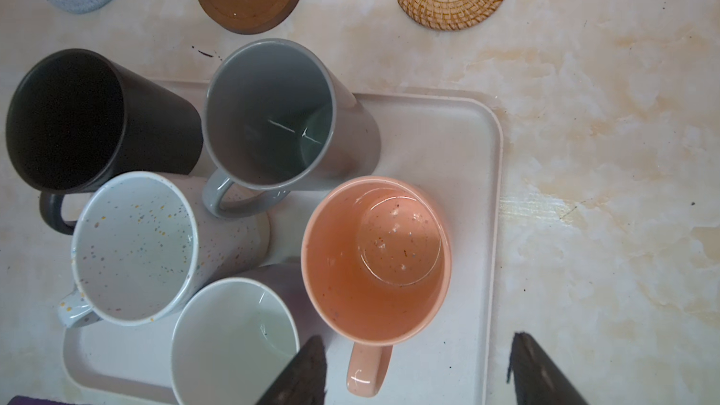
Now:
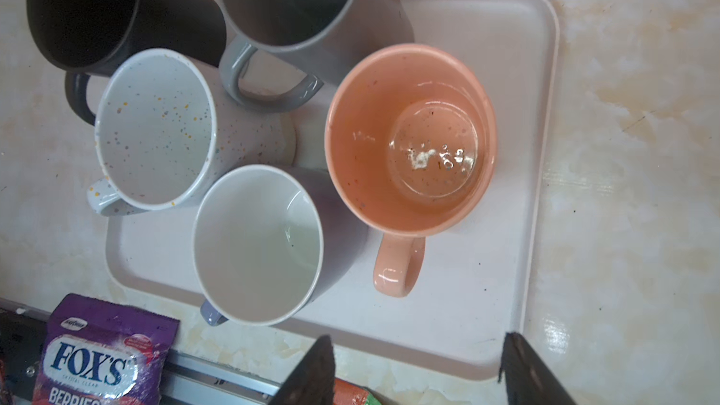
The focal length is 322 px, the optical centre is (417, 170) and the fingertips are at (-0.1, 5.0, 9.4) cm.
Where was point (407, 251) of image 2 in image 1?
[378, 354]
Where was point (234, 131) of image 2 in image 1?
[213, 244]
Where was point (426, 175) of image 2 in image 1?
[393, 262]
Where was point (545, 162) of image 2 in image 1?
[497, 247]
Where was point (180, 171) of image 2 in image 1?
[157, 279]
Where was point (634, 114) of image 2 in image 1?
[568, 205]
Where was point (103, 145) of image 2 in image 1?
[79, 262]
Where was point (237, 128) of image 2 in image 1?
[216, 240]
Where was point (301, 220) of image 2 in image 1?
[272, 307]
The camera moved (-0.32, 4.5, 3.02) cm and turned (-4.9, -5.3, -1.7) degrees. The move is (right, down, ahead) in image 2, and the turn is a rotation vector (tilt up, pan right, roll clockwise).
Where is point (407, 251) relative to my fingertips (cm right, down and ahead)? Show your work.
Same point in image 1: (378, 354)
Lens distortion: small, but non-square pixels can throw off triangulation
Depth ≈ 17.0 cm
Right of the camera ≈ -0.5 cm
Down from the camera ≈ 4.0 cm
From the fingertips = (right, down, depth) − fingertips = (-0.5, 4.0, 17.0) − (-0.1, 5.0, 9.4) = (-0.4, -1.0, 7.6) cm
Is that point where the fingertips would close? no
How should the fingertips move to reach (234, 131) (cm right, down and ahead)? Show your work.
Same point in image 1: (213, 244)
Lens distortion: small, but non-square pixels can throw off triangulation
Depth ≈ 19.3 cm
Right of the camera = (x − centre x) × depth / focal length = (234 − 417) × 19.3 / 322 = -11.0 cm
Down from the camera = (y − centre y) × depth / focal length = (131 − 170) × 19.3 / 322 = -2.3 cm
From the fingertips = (right, down, depth) − fingertips = (-11.0, -2.3, 19.3) − (-0.1, 5.0, 9.4) = (-10.9, -7.3, 9.9) cm
Is that point where the fingertips would close? no
